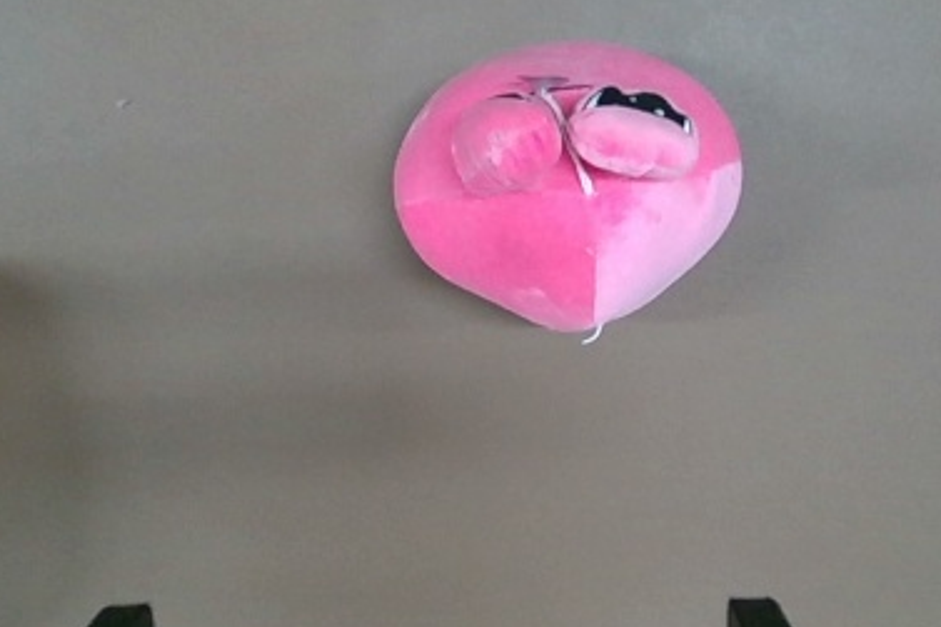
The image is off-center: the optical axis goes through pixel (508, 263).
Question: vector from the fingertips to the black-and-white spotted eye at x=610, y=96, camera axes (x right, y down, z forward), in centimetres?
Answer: 5.7, -13.5, 26.8

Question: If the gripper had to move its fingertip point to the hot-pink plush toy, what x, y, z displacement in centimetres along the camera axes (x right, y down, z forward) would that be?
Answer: 3.7, -10.2, 27.7

